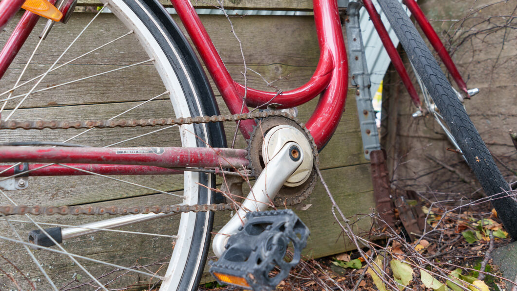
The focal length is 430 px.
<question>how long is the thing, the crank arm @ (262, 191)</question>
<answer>My estimate is 197 mm.</answer>
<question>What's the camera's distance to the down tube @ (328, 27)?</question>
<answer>About 845 mm from the camera.</answer>
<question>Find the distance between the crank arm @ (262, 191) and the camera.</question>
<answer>About 616 mm from the camera.</answer>
